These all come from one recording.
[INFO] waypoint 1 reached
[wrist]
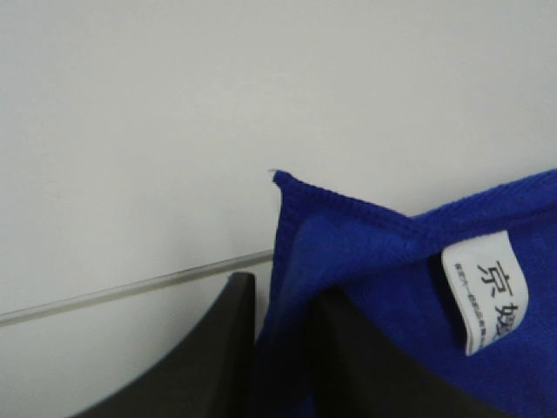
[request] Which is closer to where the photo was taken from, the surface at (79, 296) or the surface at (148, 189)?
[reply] surface at (79, 296)
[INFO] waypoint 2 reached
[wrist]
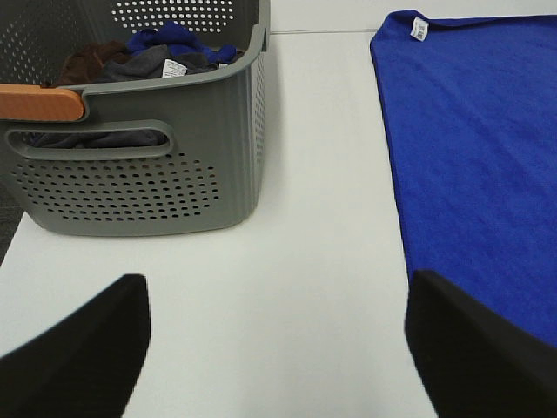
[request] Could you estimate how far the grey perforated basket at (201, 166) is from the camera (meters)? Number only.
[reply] 0.357
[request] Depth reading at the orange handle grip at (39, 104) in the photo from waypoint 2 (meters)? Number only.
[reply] 0.284
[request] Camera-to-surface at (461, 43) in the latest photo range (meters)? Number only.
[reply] 0.668
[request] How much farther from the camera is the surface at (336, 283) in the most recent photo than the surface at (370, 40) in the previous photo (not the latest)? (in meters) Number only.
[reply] 0.149
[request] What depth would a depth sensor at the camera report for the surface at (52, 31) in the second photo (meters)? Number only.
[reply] 0.516
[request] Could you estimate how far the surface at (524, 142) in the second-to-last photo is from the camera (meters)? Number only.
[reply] 0.201
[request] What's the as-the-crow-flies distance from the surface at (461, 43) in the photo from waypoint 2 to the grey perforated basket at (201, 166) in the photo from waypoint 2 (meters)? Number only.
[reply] 0.510
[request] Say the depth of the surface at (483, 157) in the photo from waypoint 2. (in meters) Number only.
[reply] 0.503
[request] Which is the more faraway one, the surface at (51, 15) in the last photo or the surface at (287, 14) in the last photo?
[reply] surface at (287, 14) in the last photo
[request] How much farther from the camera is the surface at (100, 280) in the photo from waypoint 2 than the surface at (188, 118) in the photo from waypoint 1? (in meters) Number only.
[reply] 0.201
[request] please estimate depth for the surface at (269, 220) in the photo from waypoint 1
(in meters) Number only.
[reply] 0.169
